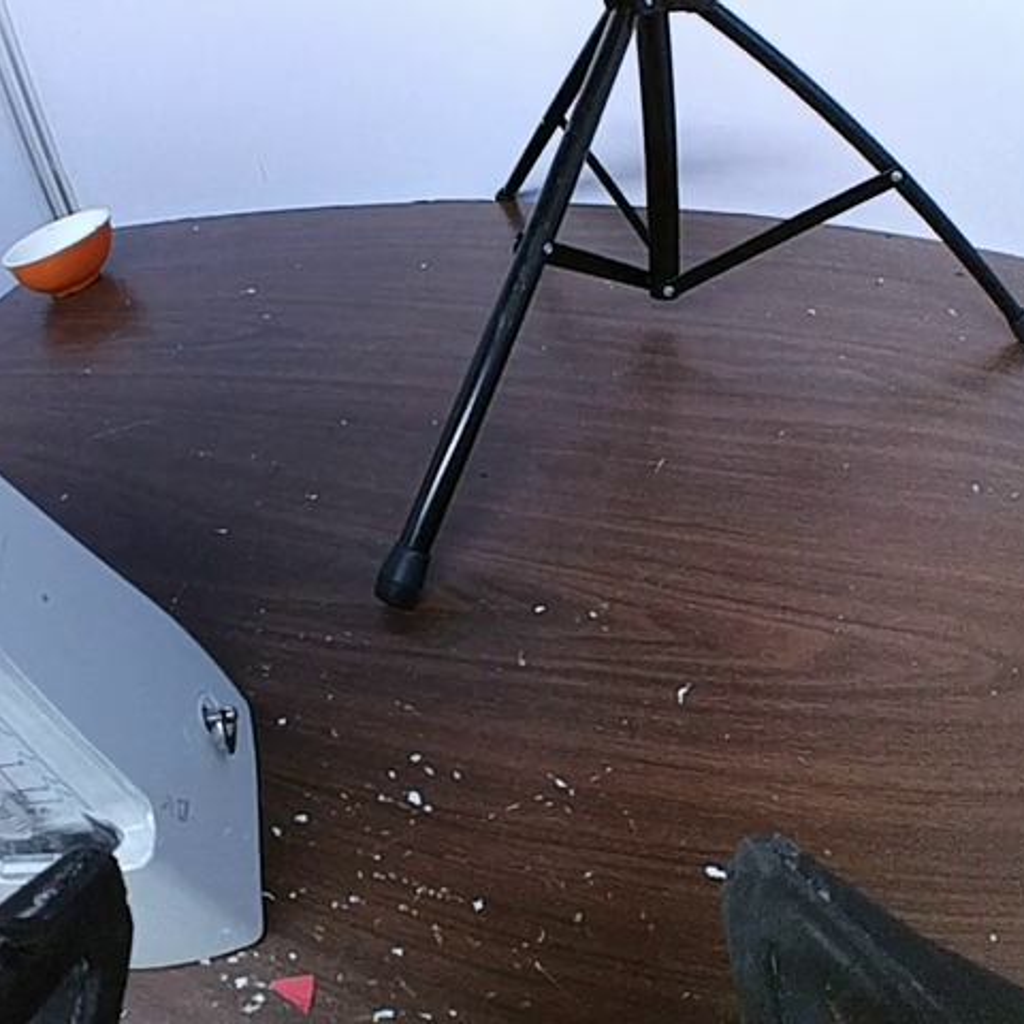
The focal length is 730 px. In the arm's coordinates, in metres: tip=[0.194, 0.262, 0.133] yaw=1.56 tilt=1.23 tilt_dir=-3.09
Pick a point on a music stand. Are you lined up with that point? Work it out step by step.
Music stand: at (583, 97)
Spot straight below the gripper: (503, 1002)
Gap right in the picture ≈ 0.083 m
Gap up in the picture ≈ 0.302 m
Picture right, in the arm's axes = (cos(yaw), sin(yaw)) = (cos(1.56), sin(1.56)) = (0.011, 1.000)
Picture up, in the arm's axes = (-sin(yaw), cos(yaw)) = (-1.000, 0.011)
Move = gap right * picture right + gap up * picture up = 0.083 * (0.011, 1.000) + 0.302 * (-1.000, 0.011) = (-0.301, 0.086) m
Goal = tip + move = (0.194, 0.262) + (-0.301, 0.086) = (-0.107, 0.348) m
Length of the move = sqrt((-0.301)^2 + 0.086^2) = 0.313 m
Lined up (within 0.02 m)? 0.313 >= 0.02, so no
